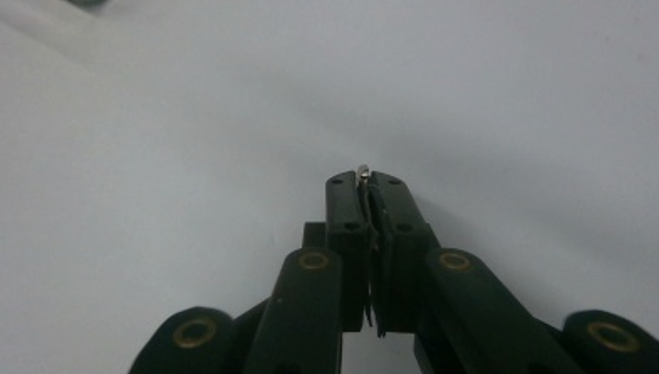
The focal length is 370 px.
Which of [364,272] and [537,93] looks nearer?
[364,272]

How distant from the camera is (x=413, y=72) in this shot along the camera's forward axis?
0.525ft

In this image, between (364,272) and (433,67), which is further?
(433,67)

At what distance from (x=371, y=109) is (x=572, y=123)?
0.271 ft

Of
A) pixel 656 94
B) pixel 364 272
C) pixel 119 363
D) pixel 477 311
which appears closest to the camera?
pixel 477 311

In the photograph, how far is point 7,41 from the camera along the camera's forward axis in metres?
0.175

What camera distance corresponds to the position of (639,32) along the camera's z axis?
0.162 m

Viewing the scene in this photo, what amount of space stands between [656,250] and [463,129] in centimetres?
8.1

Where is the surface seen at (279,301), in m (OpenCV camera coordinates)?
(-0.009, 0.019, 0.062)

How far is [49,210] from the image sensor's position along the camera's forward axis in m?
0.148

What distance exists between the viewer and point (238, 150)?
152 millimetres

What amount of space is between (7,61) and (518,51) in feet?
0.780

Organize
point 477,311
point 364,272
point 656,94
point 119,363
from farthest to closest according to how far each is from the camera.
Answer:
1. point 656,94
2. point 119,363
3. point 364,272
4. point 477,311

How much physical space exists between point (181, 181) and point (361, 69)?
0.091 m

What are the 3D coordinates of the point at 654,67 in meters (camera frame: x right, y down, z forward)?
(0.139, -0.051, 0.156)

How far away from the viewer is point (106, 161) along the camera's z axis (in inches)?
6.01

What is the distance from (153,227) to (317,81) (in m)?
0.091

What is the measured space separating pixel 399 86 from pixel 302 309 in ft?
0.400

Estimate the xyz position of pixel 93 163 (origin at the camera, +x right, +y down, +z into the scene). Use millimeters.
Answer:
(-100, -10, 153)

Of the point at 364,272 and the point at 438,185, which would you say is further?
the point at 438,185

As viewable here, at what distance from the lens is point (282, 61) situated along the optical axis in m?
0.165

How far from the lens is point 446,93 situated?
0.156 metres

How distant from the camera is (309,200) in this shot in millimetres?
144
